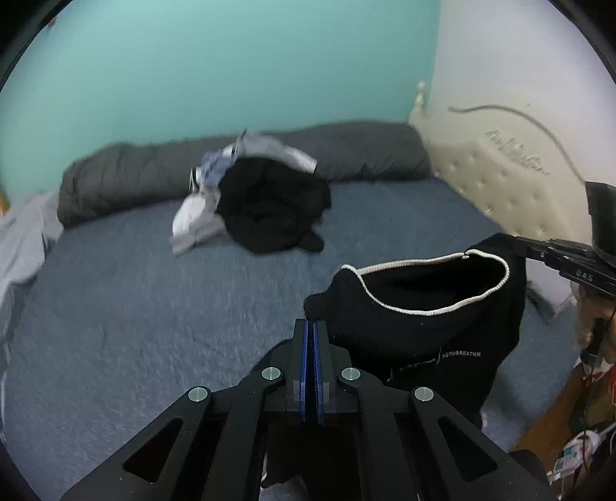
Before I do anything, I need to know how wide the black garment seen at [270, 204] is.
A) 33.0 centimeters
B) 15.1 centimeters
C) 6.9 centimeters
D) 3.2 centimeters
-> A)
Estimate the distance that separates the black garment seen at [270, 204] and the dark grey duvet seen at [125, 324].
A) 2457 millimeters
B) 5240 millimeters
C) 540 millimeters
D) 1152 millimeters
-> C)
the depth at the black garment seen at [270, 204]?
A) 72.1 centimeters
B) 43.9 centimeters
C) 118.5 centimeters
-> A)
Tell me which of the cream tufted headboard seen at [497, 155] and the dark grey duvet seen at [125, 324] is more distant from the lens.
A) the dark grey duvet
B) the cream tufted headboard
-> B)
